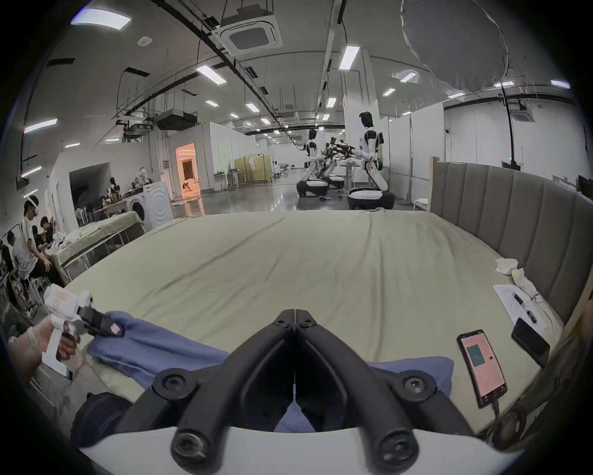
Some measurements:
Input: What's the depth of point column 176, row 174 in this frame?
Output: roughly 622.8 centimetres
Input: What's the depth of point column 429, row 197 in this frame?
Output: roughly 96.3 centimetres
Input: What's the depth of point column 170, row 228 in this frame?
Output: roughly 100.1 centimetres
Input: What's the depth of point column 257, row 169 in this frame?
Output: roughly 722.8 centimetres
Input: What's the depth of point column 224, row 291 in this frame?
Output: roughly 40.8 centimetres
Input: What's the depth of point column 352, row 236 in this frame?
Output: roughly 68.5 centimetres
